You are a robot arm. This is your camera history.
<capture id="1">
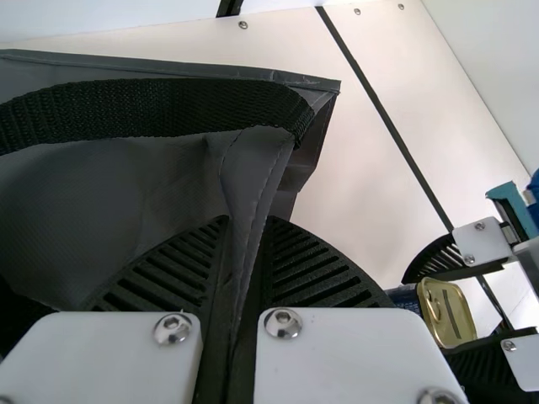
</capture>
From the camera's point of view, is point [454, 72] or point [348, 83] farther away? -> point [454, 72]
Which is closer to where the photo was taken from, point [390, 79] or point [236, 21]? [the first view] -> point [236, 21]
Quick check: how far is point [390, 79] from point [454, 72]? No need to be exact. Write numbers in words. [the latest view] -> eight inches
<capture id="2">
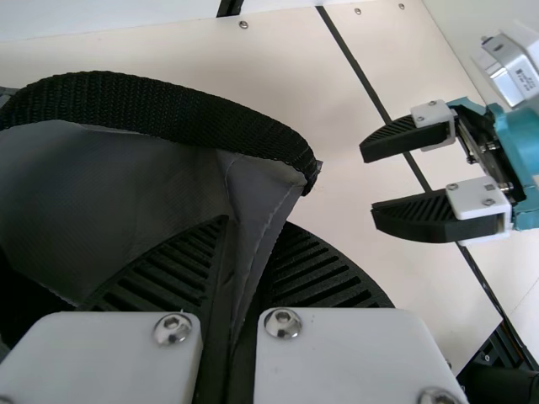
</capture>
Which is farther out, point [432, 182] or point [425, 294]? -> point [432, 182]
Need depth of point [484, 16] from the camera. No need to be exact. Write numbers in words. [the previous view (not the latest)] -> twenty-five inches
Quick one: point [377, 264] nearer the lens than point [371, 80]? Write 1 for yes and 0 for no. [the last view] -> 1
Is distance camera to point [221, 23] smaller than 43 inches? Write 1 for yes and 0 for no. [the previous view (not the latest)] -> 1
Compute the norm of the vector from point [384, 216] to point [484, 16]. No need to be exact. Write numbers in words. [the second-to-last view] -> nineteen inches
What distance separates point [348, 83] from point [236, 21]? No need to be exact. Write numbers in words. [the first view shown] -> eight inches
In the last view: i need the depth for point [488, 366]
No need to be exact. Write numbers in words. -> eighteen inches
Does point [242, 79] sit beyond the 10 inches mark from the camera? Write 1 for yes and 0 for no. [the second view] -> 1
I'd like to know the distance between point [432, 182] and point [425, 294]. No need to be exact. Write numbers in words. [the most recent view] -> seven inches
